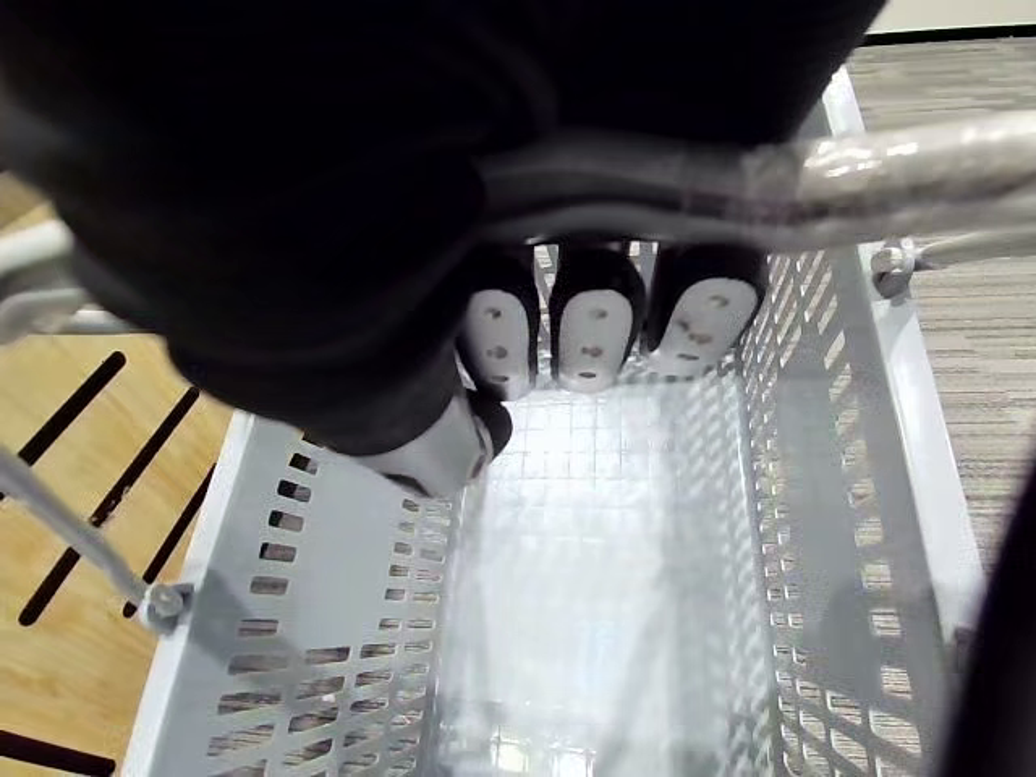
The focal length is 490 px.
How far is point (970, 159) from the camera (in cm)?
5.7
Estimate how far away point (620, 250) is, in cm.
8.3
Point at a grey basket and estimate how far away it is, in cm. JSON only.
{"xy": [645, 648], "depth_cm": 30.1}
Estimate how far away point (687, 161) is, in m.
0.064
